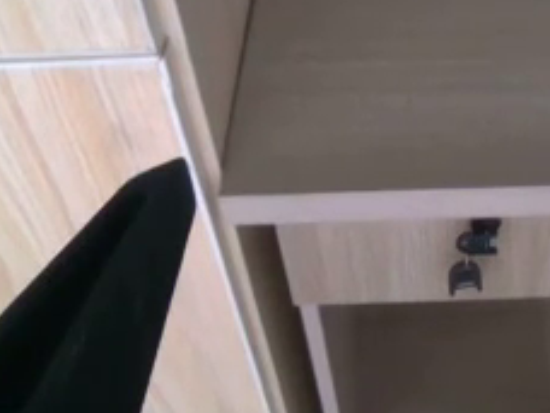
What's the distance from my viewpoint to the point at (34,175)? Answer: Looks like 52.1 cm.
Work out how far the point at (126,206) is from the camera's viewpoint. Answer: The camera is 11.8 cm from the point at (126,206).
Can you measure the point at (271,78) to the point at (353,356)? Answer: Straight line: 54.9 cm.
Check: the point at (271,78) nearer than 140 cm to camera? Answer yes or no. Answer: Yes.
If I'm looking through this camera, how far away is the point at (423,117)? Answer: 55.1 cm.
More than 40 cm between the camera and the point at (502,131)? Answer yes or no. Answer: Yes.
